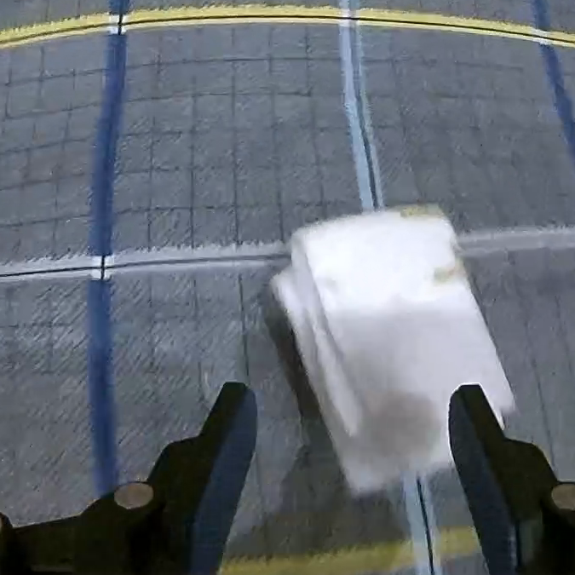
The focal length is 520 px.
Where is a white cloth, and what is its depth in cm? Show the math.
Location: (390, 330)
Opposite edges: (348, 217), (438, 469)
Apparent size = √((438 - 348)² + (469 - 217)²) = 268 px
Physical size ≈ 8.5 cm
Depth = focal length · physical size / apparent size = 520 · 8.5 / 268 = 16.5 cm
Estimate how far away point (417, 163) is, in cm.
21.2
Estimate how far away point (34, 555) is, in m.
0.063
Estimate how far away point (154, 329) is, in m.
0.171
